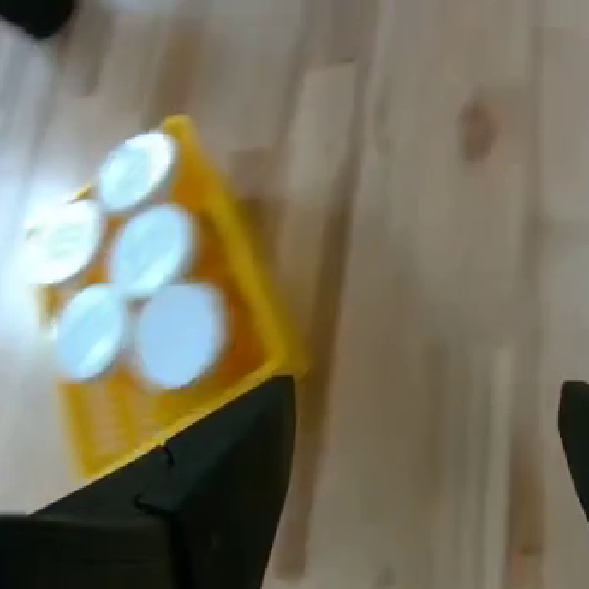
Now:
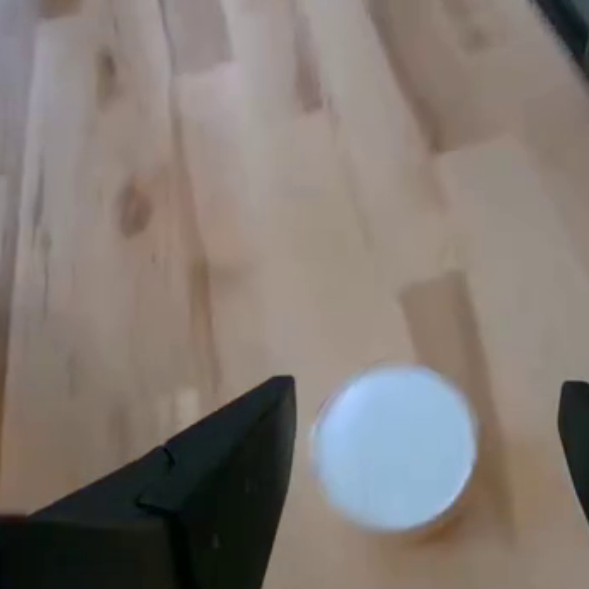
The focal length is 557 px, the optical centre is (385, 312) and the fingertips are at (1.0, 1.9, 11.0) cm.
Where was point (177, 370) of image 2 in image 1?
[496, 325]
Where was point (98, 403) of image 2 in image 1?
[419, 334]
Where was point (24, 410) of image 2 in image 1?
[357, 315]
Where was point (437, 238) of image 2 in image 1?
out of view
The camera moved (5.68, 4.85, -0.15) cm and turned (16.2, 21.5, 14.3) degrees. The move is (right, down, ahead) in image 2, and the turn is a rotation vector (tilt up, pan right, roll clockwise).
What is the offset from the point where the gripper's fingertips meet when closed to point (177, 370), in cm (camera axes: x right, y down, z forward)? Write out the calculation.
Same point in image 1: (496, 325)
Lens distortion: small
Corrected for the turn = (496, 325) rotated by (-16.2, -21.5, -14.3) degrees = (306, 485)
Parallax in x = 306 − 177 = 129 px
Pixels from centre = 306 − 385 = -79 px
Depth = (focal length × move right − pixels from centre × move ahead) / parallax = (557 × 5.68 − (-79) × (-0.15)) / 129 = (3163.76 − 11.85) / 129 = 3151.91 / 129 = 24.4 cm
Right of the camera = (x − centre x) × depth / focal length = (177 − 385) × 24.4 / 557 = -9.1 cm
Down from the camera = (y − centre y) × depth / focal length = (370 − 312) × 24.4 / 557 = 2.5 cm
Offset = (right, down, depth) − fingertips = (-9.1, 2.5, 24.4) − (1.0, 1.9, 11.0) = (-10.1, 0.6, 13.4) cm
Between the fingers? no
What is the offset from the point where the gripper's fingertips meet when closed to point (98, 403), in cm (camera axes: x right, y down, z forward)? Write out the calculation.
Same point in image 1: (419, 334)
Lens distortion: small
Corrected for the turn = (419, 334) rotated by (-16.2, -21.5, -14.3) degrees = (227, 521)
Parallax in x = 227 − 98 = 129 px
Pixels from centre = 227 − 385 = -158 px
Depth = (focal length × move right − pixels from centre × move ahead) / parallax = (557 × 5.68 − (-158) × (-0.15)) / 129 = (3163.76 − 23.7) / 129 = 3140.06 / 129 = 24.3 cm
Right of the camera = (x − centre x) × depth / focal length = (98 − 385) × 24.3 / 557 = -12.5 cm
Down from the camera = (y − centre y) × depth / focal length = (403 − 312) × 24.3 / 557 = 4.0 cm
Offset = (right, down, depth) − fingertips = (-12.5, 4.0, 24.3) − (1.0, 1.9, 11.0) = (-13.5, 2.1, 13.3) cm
Between the fingers? no
